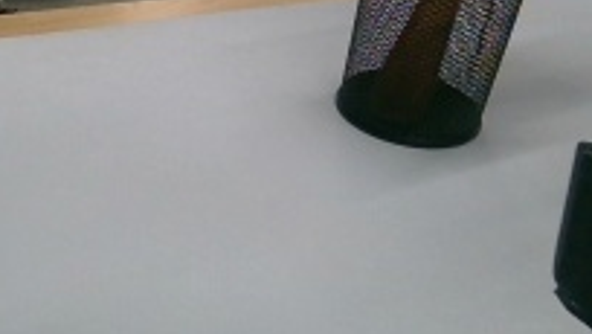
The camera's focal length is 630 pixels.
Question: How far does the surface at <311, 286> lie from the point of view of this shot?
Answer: Approx. 0.250 m

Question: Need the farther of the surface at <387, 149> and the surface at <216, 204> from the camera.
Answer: The surface at <387, 149>

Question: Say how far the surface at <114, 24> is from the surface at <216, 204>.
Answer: Approx. 0.250 m

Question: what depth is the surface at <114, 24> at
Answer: Approx. 0.470 m

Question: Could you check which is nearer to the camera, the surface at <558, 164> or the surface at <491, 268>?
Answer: The surface at <491, 268>

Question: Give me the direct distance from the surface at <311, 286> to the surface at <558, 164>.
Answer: Approx. 0.176 m

